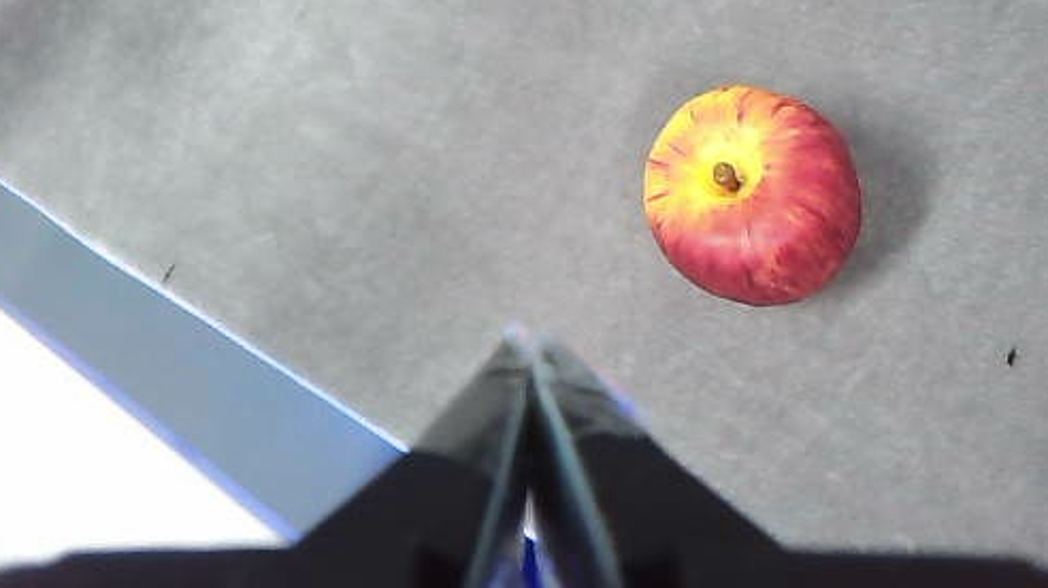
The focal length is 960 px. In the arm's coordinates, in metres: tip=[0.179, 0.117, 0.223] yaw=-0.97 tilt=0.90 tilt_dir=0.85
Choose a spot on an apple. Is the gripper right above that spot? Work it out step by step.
Apple: pixel (752, 194)
Spot straight below the gripper: (724, 552)
Error right in the picture ≈ 0.026 m
Error up in the picture ≈ 0.096 m
Picture right, in the arm's axes = (cos(yaw), sin(yaw)) = (cos(-0.97), sin(-0.97)) = (0.565, -0.825)
Picture up, in the arm's axes = (-sin(yaw), cos(yaw)) = (0.825, 0.565)
Move = error right × picture right + error up × picture up = 0.026 × (0.565, -0.825) + 0.096 × (0.825, 0.565) = (0.094, 0.033) m
New position = tip + move = (0.179, 0.117) + (0.094, 0.033) = (0.273, 0.150) m
Distance to move = √(0.094² + 0.033²) = 0.100 m
Lined up (within 0.02 m)? 0.100 ≥ 0.02, so no
